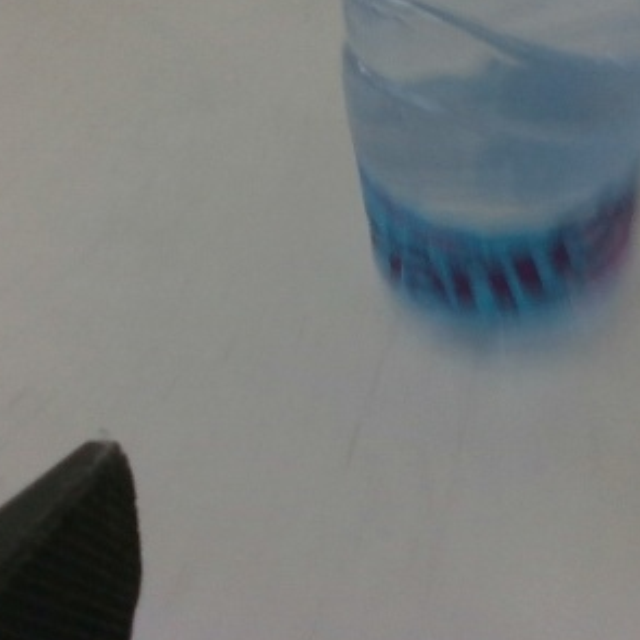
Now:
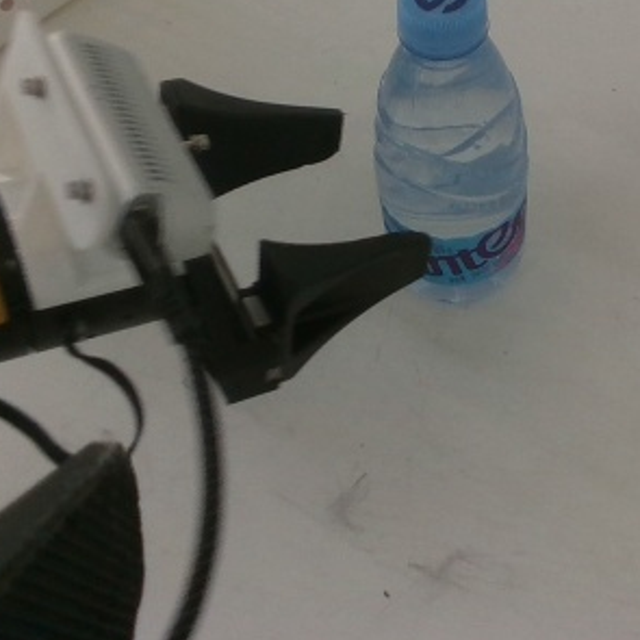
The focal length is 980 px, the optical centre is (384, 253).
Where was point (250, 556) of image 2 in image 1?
out of view
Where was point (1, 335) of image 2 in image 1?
moved
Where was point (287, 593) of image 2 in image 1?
out of view
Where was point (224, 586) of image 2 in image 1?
out of view
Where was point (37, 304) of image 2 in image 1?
moved
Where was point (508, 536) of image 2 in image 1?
out of view
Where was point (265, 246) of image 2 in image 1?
moved
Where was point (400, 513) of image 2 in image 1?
out of view
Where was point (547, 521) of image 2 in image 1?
out of view
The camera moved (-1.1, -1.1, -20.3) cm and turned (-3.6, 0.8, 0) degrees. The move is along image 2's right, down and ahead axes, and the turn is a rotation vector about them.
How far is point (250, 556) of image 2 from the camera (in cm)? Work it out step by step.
Match in image 1: out of view, so can't triangulate
Estimated depth ≈ 41.1 cm
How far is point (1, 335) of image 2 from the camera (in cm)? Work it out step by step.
Match in image 1: it moved, so can't triangulate
Estimated depth ≈ 30.3 cm
